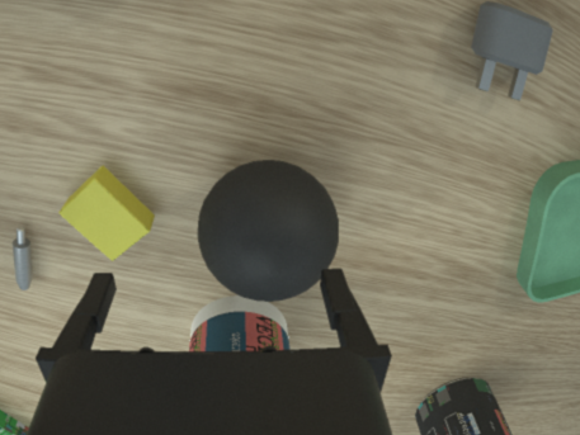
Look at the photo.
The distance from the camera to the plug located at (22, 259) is 232 millimetres.
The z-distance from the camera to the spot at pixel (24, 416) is 327 millimetres.
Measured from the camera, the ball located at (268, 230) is 180 millimetres away.
